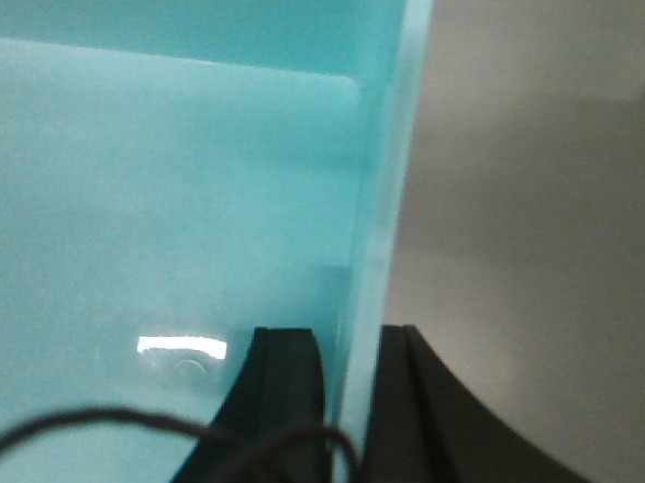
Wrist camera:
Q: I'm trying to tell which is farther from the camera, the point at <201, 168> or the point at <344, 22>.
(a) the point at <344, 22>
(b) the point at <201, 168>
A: b
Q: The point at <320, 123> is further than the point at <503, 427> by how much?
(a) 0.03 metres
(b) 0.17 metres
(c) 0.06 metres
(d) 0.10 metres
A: d
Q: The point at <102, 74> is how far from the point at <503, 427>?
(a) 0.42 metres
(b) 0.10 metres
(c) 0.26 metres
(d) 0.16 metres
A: d
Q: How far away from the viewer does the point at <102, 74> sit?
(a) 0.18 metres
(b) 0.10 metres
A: a
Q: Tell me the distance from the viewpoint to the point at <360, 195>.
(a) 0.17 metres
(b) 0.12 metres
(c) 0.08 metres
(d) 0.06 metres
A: a
